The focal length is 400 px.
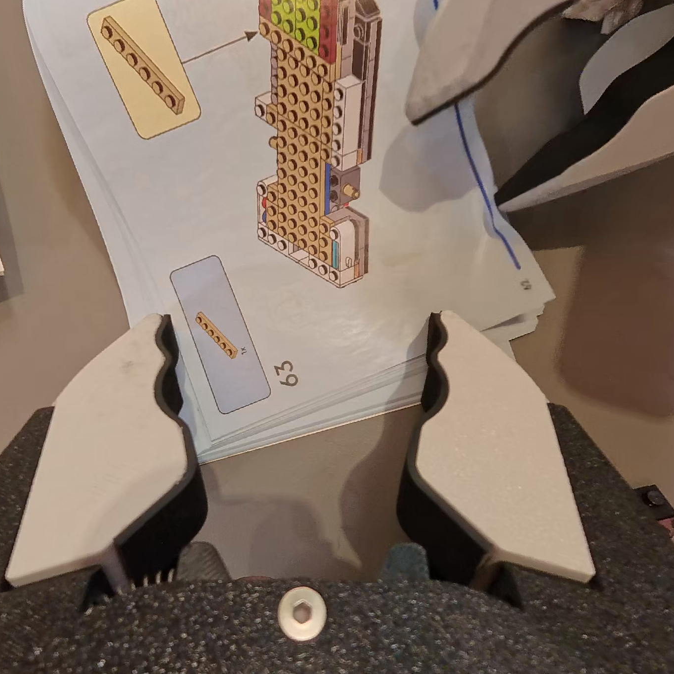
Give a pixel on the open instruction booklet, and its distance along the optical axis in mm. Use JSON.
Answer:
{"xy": [293, 200], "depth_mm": 138}

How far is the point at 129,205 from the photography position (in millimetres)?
130

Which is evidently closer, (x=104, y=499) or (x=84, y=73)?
(x=104, y=499)

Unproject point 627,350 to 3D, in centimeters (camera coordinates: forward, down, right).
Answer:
(15.3, 0.4, 10.2)

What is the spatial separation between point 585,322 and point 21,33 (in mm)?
244

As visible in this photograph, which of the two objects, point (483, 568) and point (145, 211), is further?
point (145, 211)

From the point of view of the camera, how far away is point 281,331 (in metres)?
0.139

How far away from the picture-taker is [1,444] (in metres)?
0.128

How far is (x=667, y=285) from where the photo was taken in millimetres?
158

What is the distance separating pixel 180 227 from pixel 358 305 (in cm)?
6.7

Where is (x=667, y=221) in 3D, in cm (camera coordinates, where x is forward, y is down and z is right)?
(16.2, -4.4, 12.2)

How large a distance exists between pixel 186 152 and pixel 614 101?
12.6 cm

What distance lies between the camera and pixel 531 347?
5.91 inches

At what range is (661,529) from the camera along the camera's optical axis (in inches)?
2.65

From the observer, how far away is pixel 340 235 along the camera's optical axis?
5.59 inches

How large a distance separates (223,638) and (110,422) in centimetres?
5.0

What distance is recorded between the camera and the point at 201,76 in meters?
0.125
